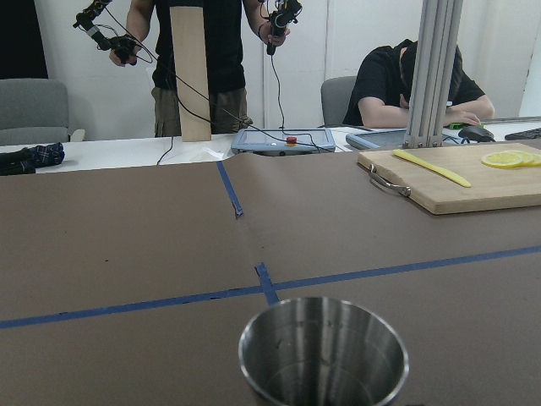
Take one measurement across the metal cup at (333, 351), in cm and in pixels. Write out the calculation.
Real size: about 5.8 cm
Endpoints: (238, 351), (406, 351)
Size in the image = 406 - 238 = 168 px
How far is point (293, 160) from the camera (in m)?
0.706
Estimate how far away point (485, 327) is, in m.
0.294
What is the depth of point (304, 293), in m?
0.336
